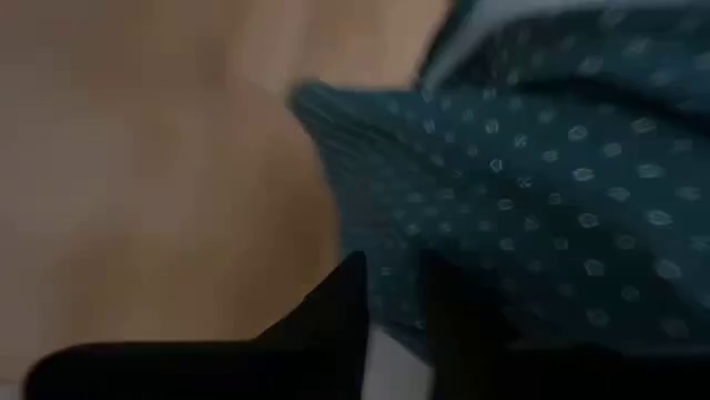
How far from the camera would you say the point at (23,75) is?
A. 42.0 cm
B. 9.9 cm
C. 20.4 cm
C
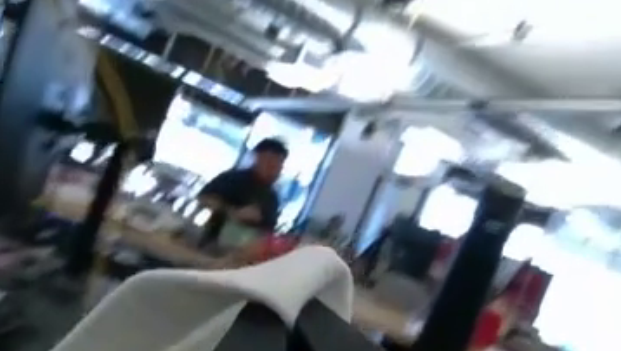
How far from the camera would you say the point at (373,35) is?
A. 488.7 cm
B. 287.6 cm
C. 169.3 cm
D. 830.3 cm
A
